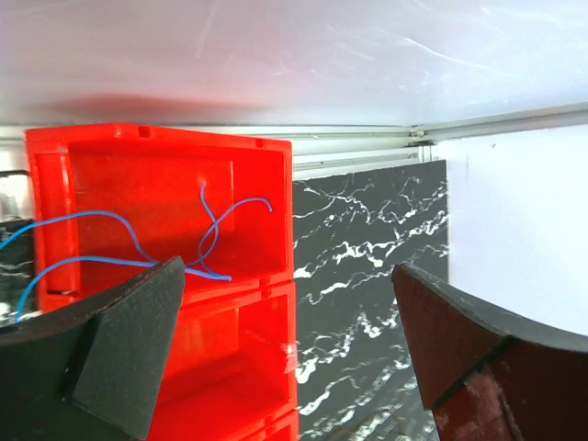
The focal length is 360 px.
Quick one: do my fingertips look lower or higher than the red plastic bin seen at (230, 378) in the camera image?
The fingertips are higher in the camera image.
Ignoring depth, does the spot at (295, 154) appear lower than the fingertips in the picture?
No.
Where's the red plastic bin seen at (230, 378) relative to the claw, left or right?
That's left.
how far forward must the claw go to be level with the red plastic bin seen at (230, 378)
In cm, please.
About 2.9 centimeters.
